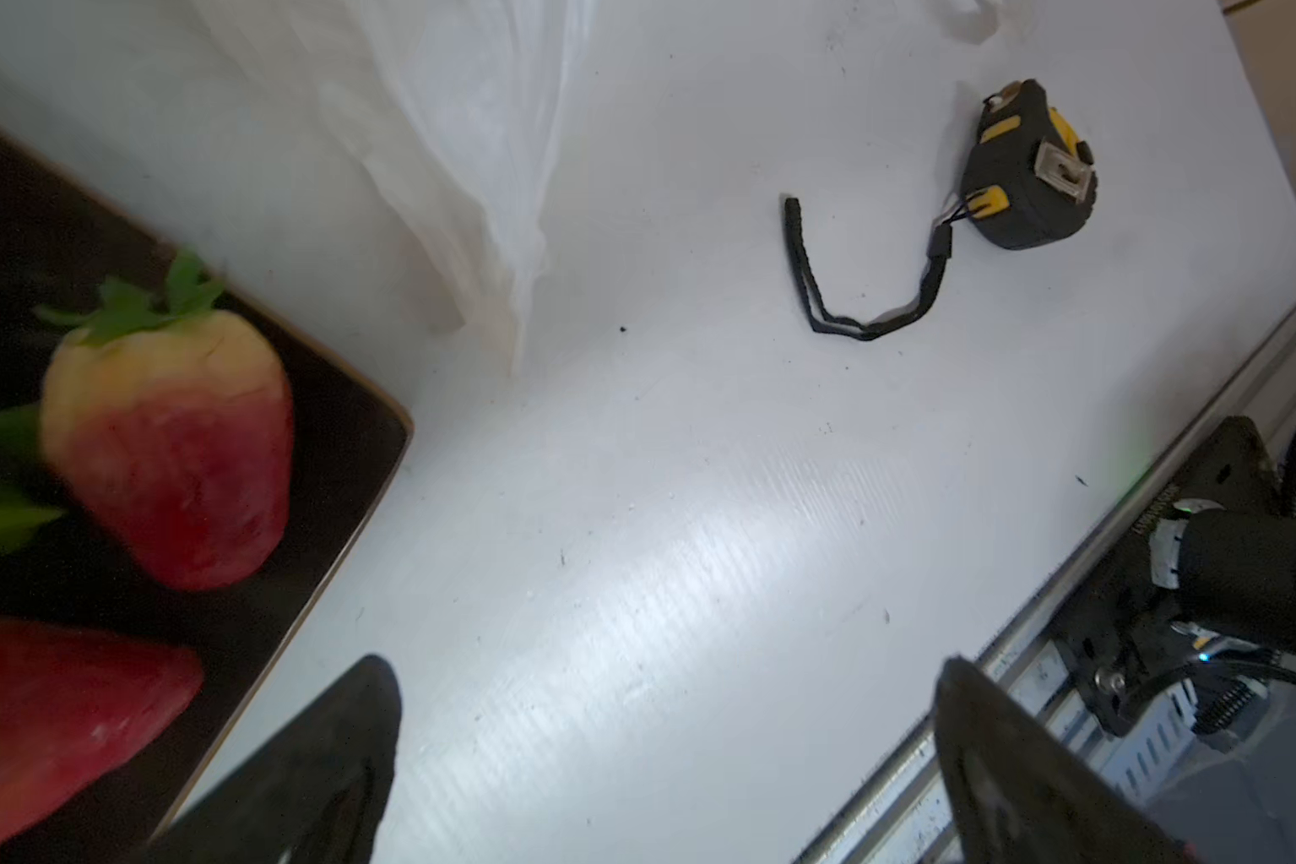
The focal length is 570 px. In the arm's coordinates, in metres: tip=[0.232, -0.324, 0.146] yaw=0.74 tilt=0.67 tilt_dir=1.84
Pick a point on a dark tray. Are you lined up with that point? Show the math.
Dark tray: pixel (8, 241)
Going straight down, the gripper lands at: (543, 553)
Offset right in the image ≈ -0.155 m
Offset up in the image ≈ 0.094 m
Image right, in the arm's axes = (cos(yaw), sin(yaw)) = (cos(0.74), sin(0.74)) = (0.738, 0.674)
Image up, in the arm's axes = (-sin(yaw), cos(yaw)) = (-0.674, 0.738)
Move = offset right × image right + offset up × image up = -0.155 × (0.738, 0.674) + 0.094 × (-0.674, 0.738) = (-0.178, -0.035) m
Target = tip + move = (0.232, -0.324) + (-0.178, -0.035) = (0.054, -0.359) m
Distance to move = √((-0.178)² + (-0.035)²) = 0.181 m
Lined up (within 0.02 m)? 0.181 ≥ 0.02, so no
